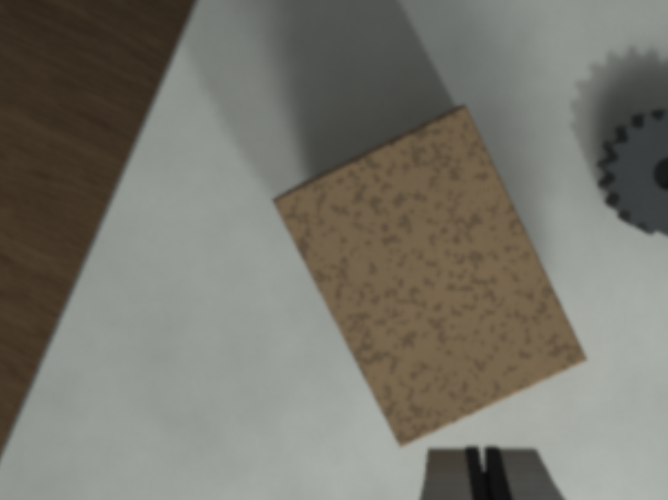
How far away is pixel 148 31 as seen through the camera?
102.0 cm

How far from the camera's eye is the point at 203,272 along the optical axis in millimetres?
331

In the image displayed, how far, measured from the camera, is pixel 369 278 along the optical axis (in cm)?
24.9

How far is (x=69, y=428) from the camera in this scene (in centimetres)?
34.8

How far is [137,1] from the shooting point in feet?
3.331

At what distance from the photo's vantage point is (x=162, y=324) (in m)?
0.336
